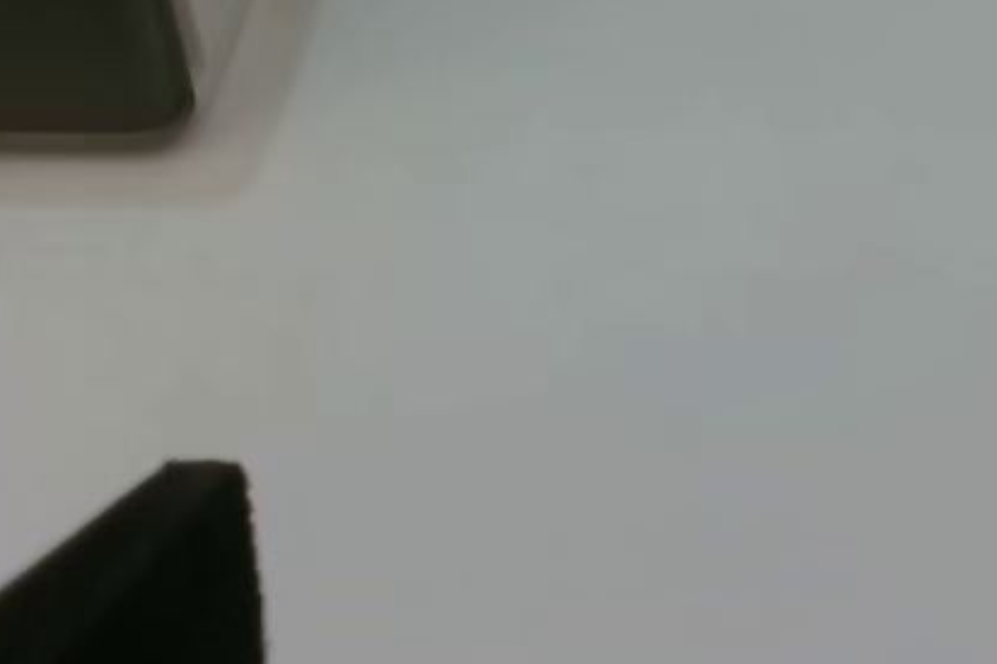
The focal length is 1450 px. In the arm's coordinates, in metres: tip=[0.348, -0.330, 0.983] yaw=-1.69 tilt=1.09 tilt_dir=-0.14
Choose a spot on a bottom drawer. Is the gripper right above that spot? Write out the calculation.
Bottom drawer: pixel (56, 37)
Where the gripper would land: below the picture
Error right in the picture ≈ -0.181 m
Error up in the picture ≈ 0.248 m
Picture right, in the arm's axes = (cos(yaw), sin(yaw)) = (cos(-1.69), sin(-1.69)) = (-0.119, -0.993)
Picture up, in the arm's axes = (-sin(yaw), cos(yaw)) = (0.993, -0.119)
Move = error right * picture right + error up * picture up = -0.181 * (-0.119, -0.993) + 0.248 * (0.993, -0.119) = (0.268, 0.150) m
Goal = tip + move = (0.348, -0.330) + (0.268, 0.150) = (0.616, -0.180) m
Distance to move = sqrt(0.268^2 + 0.150^2) = 0.307 m
Lined up (within 0.02 m)? 0.307 >= 0.02, so no
